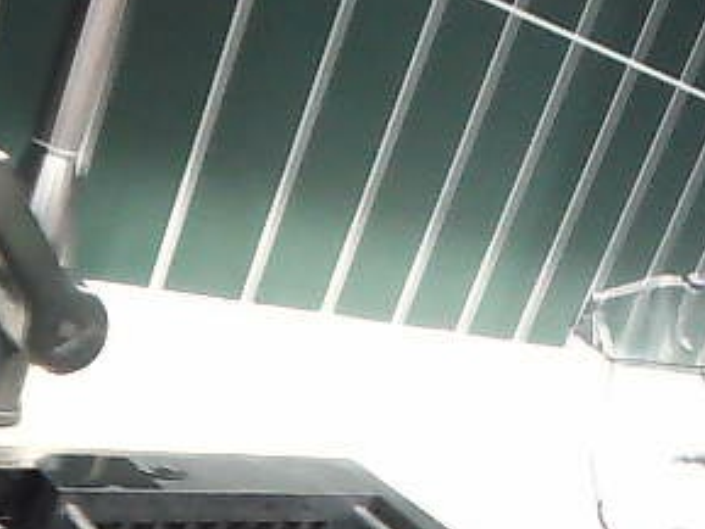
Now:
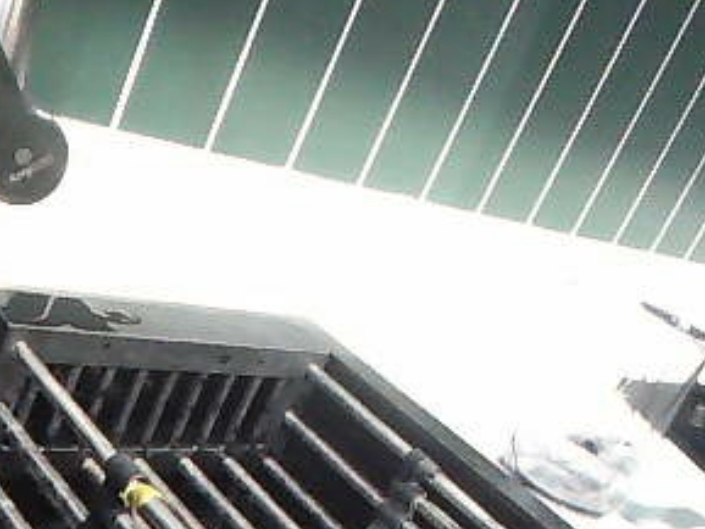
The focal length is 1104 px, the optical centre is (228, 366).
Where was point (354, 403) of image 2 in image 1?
out of view
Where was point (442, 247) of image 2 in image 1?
[484, 377]
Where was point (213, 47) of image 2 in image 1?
[246, 208]
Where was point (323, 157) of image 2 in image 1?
[362, 295]
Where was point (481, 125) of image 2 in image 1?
[512, 258]
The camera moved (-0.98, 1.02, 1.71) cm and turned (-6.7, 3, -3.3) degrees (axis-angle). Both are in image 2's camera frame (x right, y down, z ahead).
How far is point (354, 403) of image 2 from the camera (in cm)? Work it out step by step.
Same point in image 1: out of view, so can't triangulate
Depth ≈ 59.9 cm
